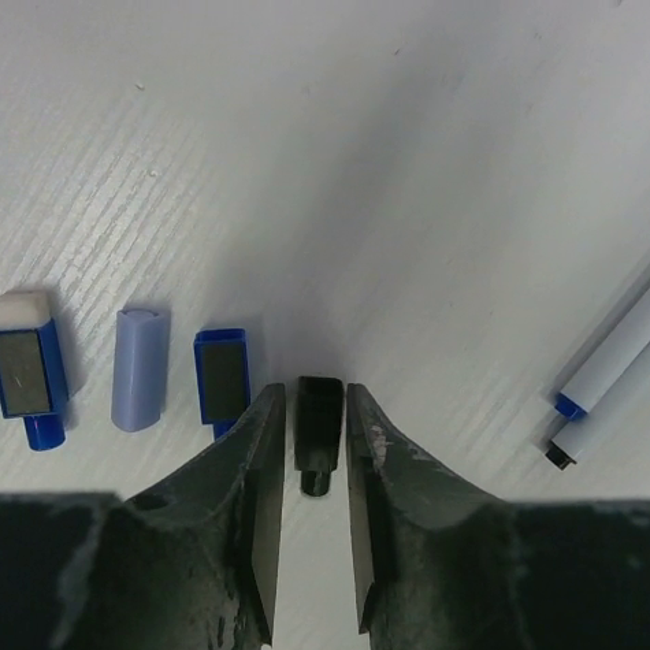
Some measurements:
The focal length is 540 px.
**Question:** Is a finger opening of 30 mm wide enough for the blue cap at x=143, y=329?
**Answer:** yes

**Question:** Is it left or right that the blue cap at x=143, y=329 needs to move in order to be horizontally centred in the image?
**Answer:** right

